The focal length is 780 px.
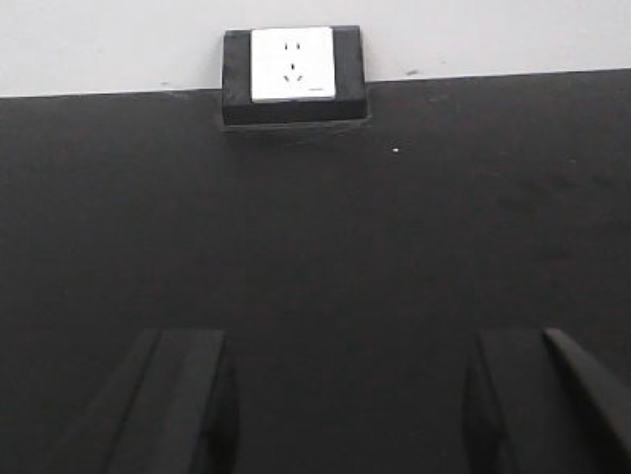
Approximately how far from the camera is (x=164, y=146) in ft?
2.509

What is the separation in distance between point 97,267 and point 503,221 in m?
0.324

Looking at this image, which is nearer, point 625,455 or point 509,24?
point 625,455

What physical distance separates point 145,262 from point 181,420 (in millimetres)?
534

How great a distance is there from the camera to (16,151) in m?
0.771

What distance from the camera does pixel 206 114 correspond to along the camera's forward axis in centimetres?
81.0

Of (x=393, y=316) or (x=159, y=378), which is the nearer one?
(x=159, y=378)

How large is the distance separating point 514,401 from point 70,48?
2.678 feet

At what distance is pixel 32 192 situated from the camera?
710 mm

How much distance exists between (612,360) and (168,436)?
1.526ft

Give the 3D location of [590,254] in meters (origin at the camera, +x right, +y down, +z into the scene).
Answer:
(0.210, 0.013, 0.595)

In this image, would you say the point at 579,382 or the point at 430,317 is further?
the point at 430,317

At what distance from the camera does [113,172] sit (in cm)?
73.0

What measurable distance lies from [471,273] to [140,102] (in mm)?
433

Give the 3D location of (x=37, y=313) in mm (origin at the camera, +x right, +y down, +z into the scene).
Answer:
(-199, 54, 580)

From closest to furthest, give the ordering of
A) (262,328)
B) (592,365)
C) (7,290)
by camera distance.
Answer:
(592,365), (262,328), (7,290)

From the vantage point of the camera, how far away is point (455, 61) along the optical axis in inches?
33.15

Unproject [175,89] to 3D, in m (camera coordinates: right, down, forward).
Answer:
(-0.154, -0.163, 0.860)

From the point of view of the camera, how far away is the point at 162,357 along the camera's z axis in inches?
4.38

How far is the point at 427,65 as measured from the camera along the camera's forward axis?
0.844 m

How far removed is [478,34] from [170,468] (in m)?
0.795

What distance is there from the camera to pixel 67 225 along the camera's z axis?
0.665 meters

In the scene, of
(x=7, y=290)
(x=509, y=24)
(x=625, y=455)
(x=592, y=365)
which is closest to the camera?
(x=625, y=455)
